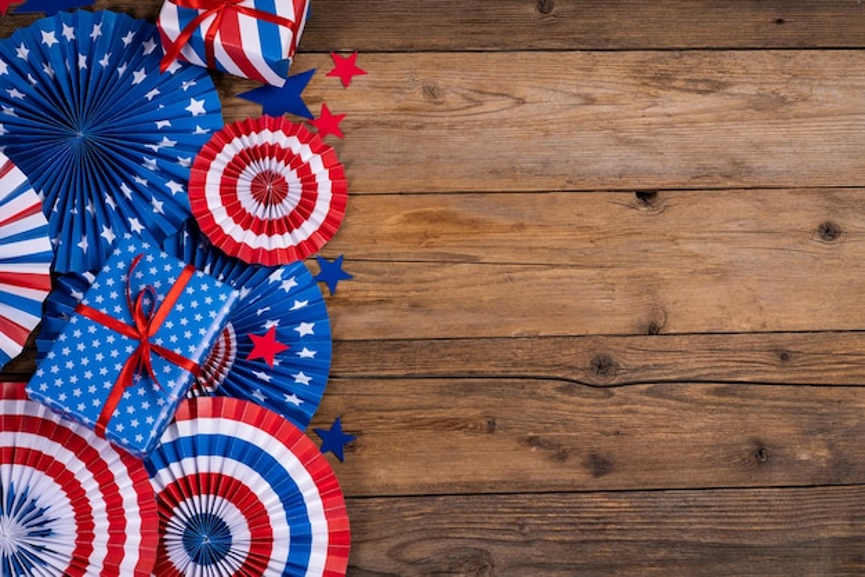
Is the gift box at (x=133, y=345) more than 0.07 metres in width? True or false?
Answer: true
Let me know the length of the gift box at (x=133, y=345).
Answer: 0.19 metres
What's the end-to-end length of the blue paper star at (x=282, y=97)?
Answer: 0.08 metres
